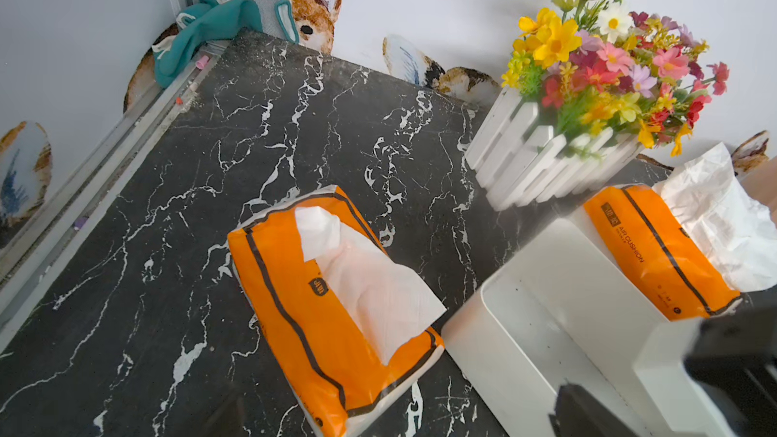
A robot ignoring depth compares the image sizes of the tissue pack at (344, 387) and the white picket-fence flower planter. Would it overestimate or underestimate the true size of the white picket-fence flower planter relative to the tissue pack?
A) overestimate
B) underestimate
B

Is the white picket-fence flower planter more or less of a hazard to an arm working on the right side of the view than to one on the left?
A) less
B) more
B

If the white picket-fence flower planter gets towed away from the middle of the image, which side goes last, left or right?
A) right
B) left
B

If a loop walks image rows from top to bottom, which of the white picket-fence flower planter or the tissue pack does it hit first?
A) the tissue pack
B) the white picket-fence flower planter
B

Reading the photo as a north-up map, which of the tissue pack or the white picket-fence flower planter would you reach first when walking in from its southern edge?
A) the tissue pack
B) the white picket-fence flower planter
A

